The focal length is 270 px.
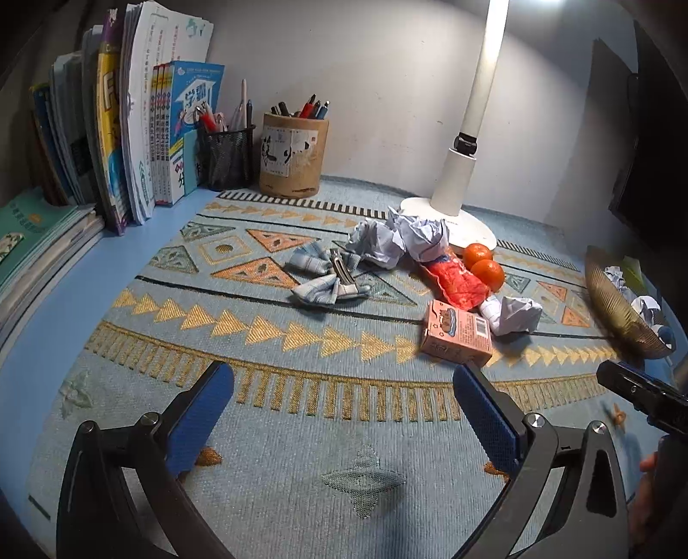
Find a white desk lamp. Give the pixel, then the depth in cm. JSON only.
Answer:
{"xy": [457, 201], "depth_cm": 36.4}

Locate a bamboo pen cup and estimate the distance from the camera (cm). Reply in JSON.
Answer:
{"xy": [293, 159], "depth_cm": 32.7}

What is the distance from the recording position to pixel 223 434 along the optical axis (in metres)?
0.120

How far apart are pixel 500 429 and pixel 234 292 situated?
20.4cm

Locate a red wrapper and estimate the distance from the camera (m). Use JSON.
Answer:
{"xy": [456, 282], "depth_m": 0.235}

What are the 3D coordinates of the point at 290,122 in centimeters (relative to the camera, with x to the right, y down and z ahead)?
(-6.6, -21.4, 29.4)

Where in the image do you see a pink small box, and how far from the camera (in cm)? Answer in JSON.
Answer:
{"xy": [456, 333], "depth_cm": 18.2}

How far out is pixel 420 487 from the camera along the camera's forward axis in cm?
11.2

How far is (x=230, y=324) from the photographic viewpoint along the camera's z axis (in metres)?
0.182

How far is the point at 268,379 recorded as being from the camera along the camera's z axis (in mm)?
154

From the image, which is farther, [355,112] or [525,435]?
[355,112]

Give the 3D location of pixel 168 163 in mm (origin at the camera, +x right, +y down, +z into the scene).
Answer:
(-229, -164, 268)

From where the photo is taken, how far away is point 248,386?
0.485 feet

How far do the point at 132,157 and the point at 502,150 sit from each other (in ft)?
1.865

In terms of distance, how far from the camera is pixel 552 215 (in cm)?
42.8

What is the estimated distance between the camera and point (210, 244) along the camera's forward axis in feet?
0.832

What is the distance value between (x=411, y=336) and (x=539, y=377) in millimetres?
133

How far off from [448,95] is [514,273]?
0.987 ft

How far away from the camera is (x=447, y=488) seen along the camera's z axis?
0.364ft

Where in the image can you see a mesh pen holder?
(226,157)

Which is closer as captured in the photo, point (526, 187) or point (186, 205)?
point (186, 205)

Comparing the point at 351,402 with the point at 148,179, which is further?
the point at 148,179

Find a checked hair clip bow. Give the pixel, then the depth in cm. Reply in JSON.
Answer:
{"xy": [329, 277], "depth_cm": 21.9}
